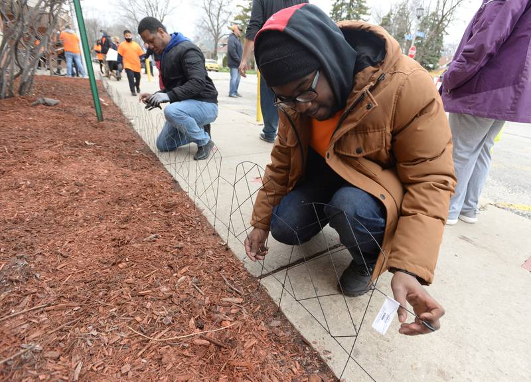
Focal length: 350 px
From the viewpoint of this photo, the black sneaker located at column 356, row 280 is 119 cm away.
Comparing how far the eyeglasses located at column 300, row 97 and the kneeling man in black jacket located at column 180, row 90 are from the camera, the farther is the kneeling man in black jacket.
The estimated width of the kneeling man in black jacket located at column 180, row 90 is 49 cm.
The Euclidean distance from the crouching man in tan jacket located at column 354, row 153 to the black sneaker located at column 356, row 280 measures 44 cm.
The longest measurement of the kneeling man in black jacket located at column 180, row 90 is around 97 cm.
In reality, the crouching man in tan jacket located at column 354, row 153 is 58 cm wide.
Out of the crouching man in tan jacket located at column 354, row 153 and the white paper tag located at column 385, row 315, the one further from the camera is the crouching man in tan jacket.
